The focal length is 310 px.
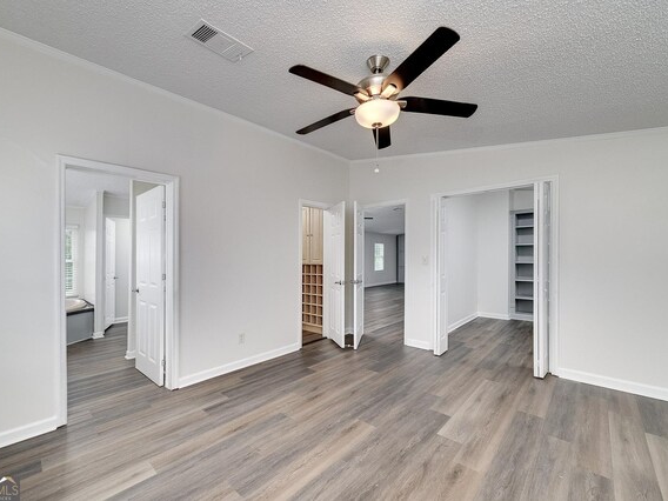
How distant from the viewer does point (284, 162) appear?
160 inches

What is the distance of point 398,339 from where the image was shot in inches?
198

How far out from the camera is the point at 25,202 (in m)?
2.18

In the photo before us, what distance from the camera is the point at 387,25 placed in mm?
1954

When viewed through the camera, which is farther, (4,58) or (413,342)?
(413,342)

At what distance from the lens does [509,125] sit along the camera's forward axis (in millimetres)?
3405

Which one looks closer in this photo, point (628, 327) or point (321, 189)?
point (628, 327)

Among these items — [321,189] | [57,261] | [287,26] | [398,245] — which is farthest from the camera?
[398,245]

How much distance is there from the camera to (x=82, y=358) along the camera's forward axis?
3.98 metres

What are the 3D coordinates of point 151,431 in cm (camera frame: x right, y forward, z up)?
(-145, 238, -143)

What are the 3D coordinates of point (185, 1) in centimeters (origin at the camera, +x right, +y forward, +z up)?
(-88, 177, 146)

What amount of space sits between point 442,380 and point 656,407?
190cm

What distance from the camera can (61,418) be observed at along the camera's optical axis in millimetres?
2351

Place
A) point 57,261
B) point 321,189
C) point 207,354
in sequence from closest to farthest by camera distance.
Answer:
point 57,261 → point 207,354 → point 321,189

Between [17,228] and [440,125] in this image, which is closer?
[17,228]

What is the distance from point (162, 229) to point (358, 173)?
3160mm

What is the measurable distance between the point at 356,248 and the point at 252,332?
6.36 ft

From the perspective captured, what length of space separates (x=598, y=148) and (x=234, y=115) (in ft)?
13.4

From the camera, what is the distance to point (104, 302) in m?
5.21

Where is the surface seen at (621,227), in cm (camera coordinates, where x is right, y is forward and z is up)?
(310, 345, 25)

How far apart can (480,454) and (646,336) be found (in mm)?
2537

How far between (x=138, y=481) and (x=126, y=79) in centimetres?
310

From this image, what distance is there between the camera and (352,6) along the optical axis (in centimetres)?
181
